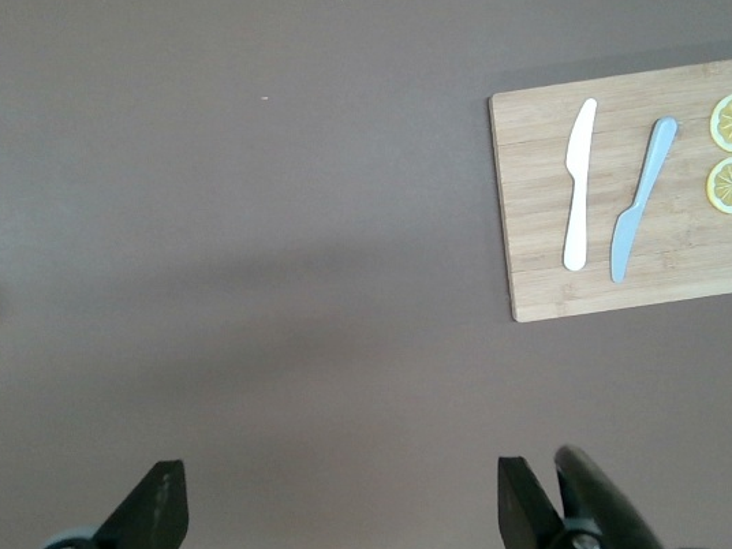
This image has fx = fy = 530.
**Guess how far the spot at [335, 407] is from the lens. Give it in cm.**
58.4 centimetres

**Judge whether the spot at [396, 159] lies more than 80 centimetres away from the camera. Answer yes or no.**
no

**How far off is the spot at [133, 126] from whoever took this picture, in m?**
0.548 metres

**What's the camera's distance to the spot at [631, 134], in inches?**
20.8 inches

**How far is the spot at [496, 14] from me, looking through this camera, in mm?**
527 millimetres

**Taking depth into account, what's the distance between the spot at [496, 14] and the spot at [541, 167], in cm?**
16.0 centimetres

